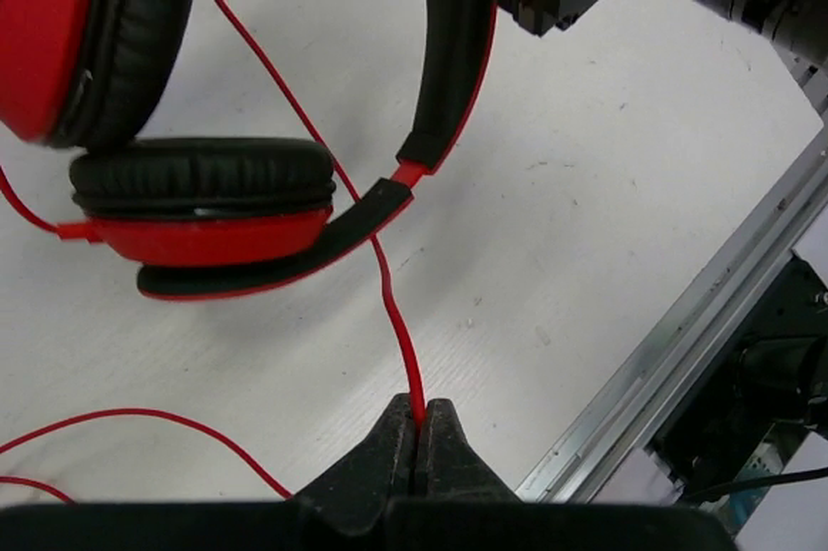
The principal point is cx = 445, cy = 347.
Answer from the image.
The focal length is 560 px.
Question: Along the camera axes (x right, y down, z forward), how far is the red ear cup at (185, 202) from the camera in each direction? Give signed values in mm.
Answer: [-80, -45, 172]

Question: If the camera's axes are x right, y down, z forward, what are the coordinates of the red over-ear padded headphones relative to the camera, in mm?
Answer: [-71, -42, 178]

